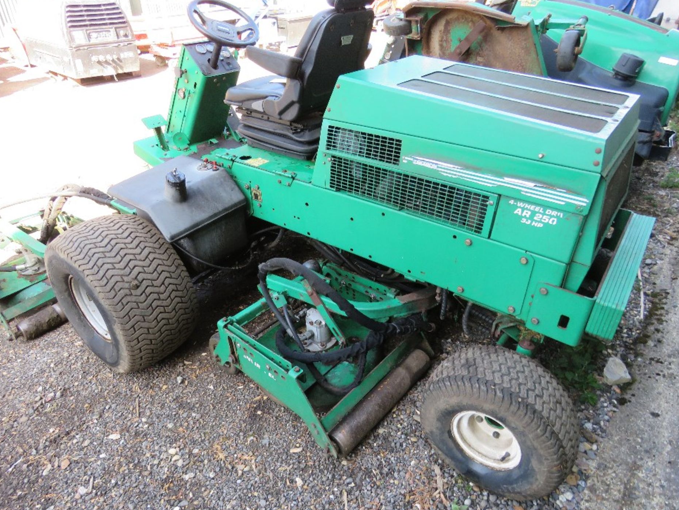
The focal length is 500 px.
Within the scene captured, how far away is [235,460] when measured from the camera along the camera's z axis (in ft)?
8.25

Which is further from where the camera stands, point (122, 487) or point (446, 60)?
point (446, 60)

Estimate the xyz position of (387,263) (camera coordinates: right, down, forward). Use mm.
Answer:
(237, 41, 2514)

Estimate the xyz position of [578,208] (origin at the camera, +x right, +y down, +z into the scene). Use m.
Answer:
(0.90, -0.17, 1.90)

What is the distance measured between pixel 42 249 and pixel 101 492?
181 centimetres

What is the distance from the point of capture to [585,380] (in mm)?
2856

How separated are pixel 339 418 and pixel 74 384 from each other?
5.35 ft

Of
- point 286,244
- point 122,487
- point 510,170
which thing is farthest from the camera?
point 286,244

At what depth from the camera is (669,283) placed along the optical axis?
3.74 m

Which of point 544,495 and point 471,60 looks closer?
point 544,495

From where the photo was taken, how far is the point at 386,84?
7.64ft

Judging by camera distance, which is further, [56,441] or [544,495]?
[56,441]

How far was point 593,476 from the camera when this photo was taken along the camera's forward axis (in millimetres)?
2405

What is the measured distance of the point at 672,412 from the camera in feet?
8.95

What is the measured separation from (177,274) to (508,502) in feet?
6.68

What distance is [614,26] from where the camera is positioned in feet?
17.7

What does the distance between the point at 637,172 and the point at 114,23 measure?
8570mm

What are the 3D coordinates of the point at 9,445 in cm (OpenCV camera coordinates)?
(-171, 99, 262)

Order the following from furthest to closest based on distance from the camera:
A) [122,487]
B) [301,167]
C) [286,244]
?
[286,244] → [301,167] → [122,487]

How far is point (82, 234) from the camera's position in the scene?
2812 millimetres

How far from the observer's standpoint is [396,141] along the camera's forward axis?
2.29 metres

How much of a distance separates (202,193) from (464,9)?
3.02m

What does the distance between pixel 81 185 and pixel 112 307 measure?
139 centimetres
